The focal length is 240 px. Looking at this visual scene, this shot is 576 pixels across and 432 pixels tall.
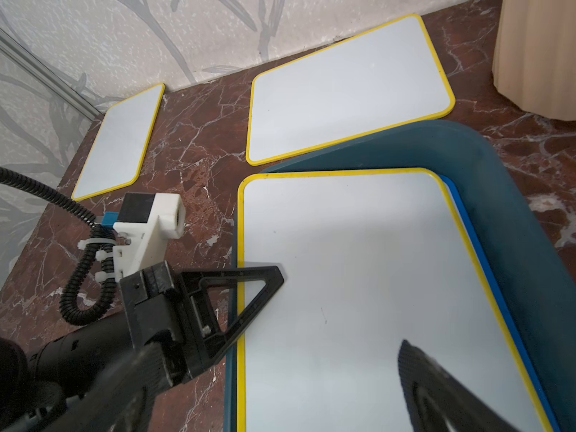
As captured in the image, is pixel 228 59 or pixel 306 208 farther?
pixel 228 59

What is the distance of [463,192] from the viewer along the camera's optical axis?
0.25m

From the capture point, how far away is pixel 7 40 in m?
0.56

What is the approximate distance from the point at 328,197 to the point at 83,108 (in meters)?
0.84

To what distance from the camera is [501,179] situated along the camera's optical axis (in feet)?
0.66

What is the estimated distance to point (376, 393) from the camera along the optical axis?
20.1cm

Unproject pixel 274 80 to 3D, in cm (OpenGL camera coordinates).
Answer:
(-2.8, 24.3, -47.0)

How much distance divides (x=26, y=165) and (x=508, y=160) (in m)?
0.98

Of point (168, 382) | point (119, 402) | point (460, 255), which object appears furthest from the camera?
point (460, 255)

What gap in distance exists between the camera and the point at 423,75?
35.4cm

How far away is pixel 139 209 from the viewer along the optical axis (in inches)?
7.76

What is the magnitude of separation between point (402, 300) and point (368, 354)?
0.05m

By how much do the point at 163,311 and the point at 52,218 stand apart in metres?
0.65

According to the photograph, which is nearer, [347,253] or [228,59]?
[347,253]

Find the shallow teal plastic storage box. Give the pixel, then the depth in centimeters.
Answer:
[539,240], 17.8 centimeters

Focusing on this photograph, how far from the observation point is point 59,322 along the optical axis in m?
0.41

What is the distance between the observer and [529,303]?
0.19m

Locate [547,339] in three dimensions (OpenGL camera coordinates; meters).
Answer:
(0.182, -0.081, -0.178)
